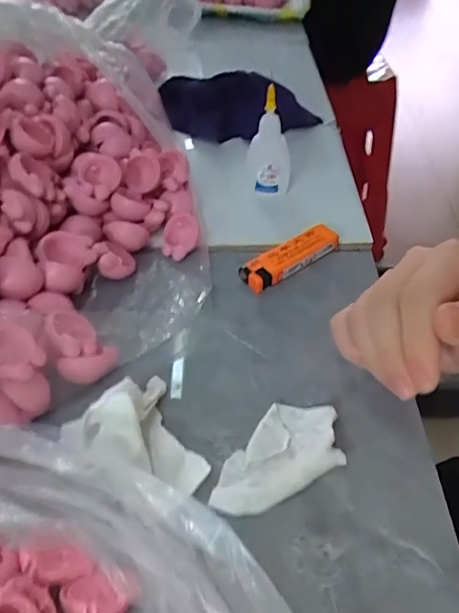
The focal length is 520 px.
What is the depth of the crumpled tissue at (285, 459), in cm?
27.7
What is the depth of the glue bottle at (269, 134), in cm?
42.2
